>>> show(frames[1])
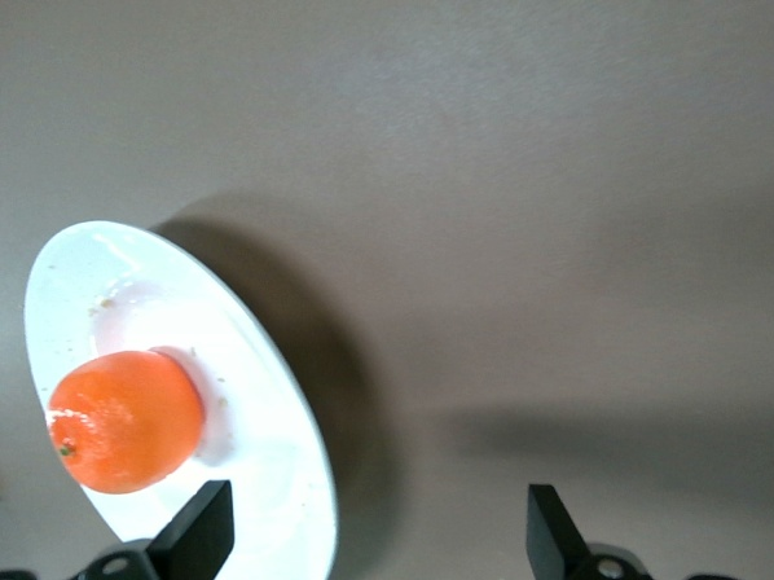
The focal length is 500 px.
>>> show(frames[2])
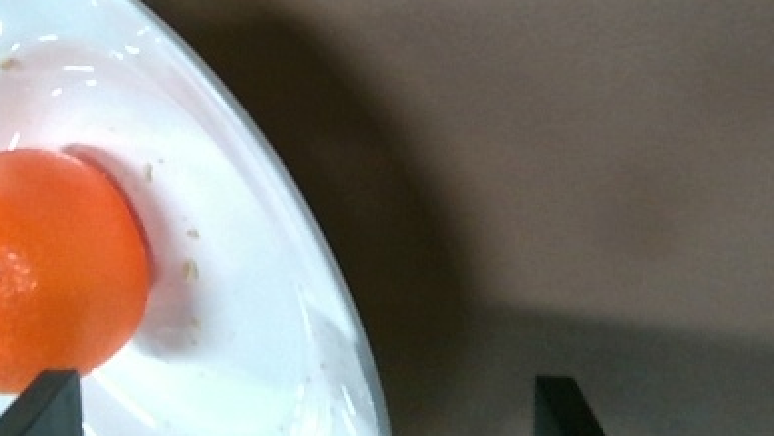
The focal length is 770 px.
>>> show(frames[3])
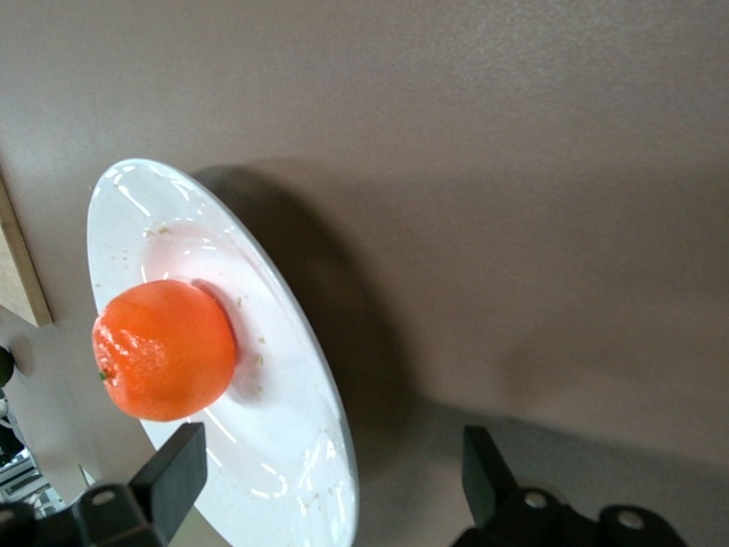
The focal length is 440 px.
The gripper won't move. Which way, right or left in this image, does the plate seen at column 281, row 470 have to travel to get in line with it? right
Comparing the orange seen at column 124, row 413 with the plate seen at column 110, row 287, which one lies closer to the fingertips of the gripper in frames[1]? orange
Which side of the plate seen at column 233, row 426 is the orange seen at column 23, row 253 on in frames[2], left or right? left
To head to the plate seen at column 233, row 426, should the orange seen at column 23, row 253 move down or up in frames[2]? down
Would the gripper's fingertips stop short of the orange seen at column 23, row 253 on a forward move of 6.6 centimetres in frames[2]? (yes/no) No.
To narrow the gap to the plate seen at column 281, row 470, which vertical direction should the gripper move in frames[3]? down
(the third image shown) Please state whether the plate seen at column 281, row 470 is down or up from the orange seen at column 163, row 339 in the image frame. down
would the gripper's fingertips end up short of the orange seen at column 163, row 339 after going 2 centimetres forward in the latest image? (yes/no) Yes.
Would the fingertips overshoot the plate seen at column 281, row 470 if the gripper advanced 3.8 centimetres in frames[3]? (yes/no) No.
